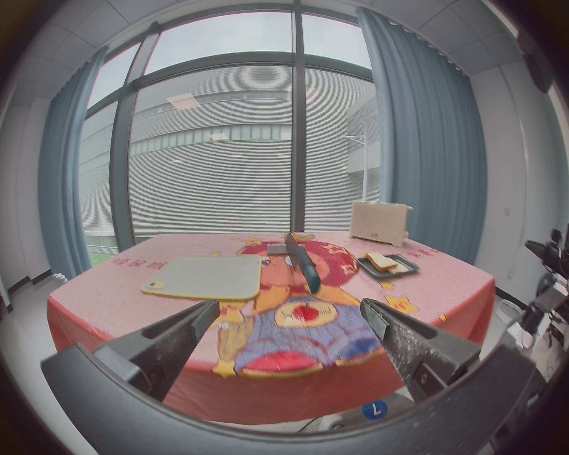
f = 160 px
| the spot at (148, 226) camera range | 103.0 cm |
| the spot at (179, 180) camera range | 98.7 cm |
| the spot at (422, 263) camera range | 37.2 cm |
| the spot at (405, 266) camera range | 36.8 cm |
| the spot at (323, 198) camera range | 106.7 cm |
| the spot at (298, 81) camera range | 84.2 cm |
